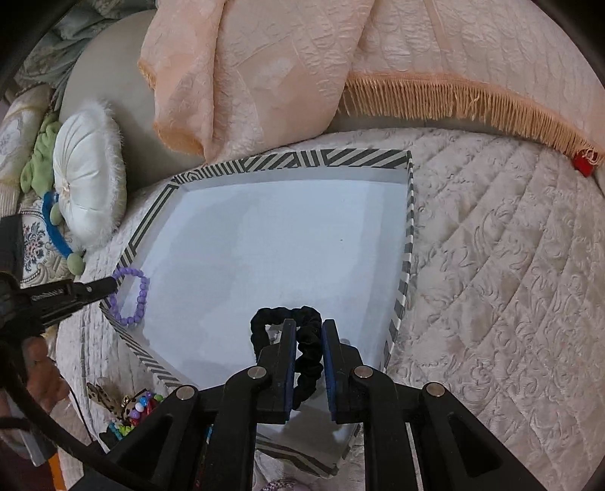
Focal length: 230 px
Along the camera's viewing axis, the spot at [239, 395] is 6.6 centimeters out.
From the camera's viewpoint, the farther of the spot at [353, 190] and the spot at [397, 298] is the spot at [353, 190].
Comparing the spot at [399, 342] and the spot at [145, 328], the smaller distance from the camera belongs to the spot at [399, 342].
